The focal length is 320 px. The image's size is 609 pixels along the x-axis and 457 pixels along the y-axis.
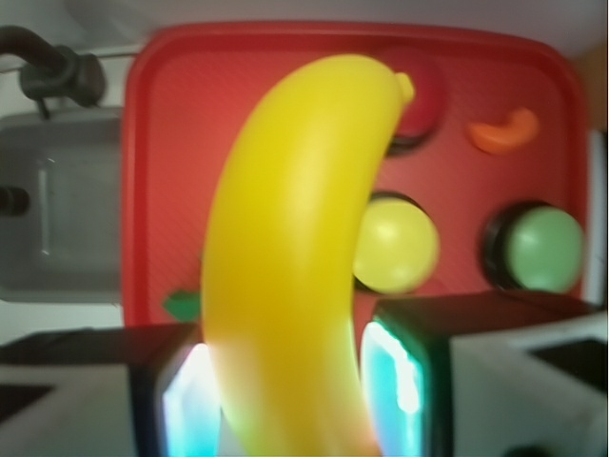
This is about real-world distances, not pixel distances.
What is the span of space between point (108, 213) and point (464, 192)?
31.5 cm

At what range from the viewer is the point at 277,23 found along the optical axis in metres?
0.246

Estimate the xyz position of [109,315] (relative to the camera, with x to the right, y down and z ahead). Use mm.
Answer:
(-160, 74, 273)

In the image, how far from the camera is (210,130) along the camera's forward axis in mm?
263

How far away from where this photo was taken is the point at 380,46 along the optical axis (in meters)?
0.255

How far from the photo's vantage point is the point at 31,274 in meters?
0.275

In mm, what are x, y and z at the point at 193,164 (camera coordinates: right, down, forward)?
(-81, -58, 264)

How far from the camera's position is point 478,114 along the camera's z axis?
0.264m

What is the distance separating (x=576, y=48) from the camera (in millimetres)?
244

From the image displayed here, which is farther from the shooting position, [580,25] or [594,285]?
[594,285]

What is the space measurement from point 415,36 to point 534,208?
17.0 centimetres

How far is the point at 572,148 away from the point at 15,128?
1.675 ft

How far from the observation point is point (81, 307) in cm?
27.4

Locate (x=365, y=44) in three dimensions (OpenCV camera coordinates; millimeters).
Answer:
(64, -157, 254)

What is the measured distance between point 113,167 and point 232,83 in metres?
0.129

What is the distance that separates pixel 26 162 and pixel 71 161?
0.155ft

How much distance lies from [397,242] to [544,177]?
0.166 m

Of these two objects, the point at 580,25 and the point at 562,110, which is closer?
the point at 580,25

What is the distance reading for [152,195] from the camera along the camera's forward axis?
0.264 metres

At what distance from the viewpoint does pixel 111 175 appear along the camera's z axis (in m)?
0.275

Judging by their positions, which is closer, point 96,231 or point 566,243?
point 566,243
